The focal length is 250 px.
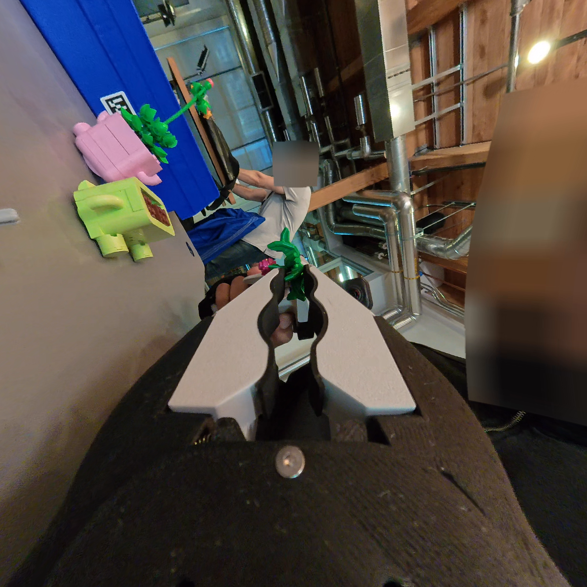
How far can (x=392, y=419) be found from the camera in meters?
0.06

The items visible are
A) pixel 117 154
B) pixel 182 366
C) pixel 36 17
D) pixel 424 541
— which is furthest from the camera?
pixel 36 17

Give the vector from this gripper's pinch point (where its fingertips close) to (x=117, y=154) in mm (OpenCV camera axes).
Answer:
(-156, -109, 66)

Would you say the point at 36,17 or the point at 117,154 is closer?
the point at 117,154

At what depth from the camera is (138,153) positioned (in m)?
0.22

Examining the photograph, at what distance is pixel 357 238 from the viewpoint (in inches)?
178.67

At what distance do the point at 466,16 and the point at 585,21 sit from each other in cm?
95.0

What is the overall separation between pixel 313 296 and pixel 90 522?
8.7cm

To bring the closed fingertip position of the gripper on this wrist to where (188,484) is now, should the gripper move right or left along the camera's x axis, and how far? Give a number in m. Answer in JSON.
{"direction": "left", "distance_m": 0.020}

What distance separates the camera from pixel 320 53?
382.0 cm

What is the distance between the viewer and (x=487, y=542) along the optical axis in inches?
1.59

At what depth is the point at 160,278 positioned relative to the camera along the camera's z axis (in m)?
0.27

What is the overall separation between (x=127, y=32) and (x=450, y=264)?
10.828ft

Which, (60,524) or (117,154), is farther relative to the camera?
(117,154)

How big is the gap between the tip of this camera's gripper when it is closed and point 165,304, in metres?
0.16

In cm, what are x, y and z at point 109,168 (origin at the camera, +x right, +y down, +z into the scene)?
(-16.3, -11.1, 21.9)

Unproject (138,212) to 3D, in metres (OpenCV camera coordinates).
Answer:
(-0.109, -0.057, 0.173)

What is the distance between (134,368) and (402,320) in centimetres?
345.5

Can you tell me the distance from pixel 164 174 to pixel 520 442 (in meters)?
0.53

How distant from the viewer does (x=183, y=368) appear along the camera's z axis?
74 millimetres

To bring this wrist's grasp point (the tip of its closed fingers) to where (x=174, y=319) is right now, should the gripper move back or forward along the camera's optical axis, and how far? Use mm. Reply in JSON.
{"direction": "forward", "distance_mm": 102}

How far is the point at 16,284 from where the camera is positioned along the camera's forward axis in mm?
102

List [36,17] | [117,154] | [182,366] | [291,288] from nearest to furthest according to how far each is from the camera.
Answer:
[182,366], [291,288], [117,154], [36,17]

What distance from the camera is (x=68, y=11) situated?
262 millimetres

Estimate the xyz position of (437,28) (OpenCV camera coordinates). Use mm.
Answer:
(1421, -2613, 2432)

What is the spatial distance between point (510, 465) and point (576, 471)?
43 millimetres
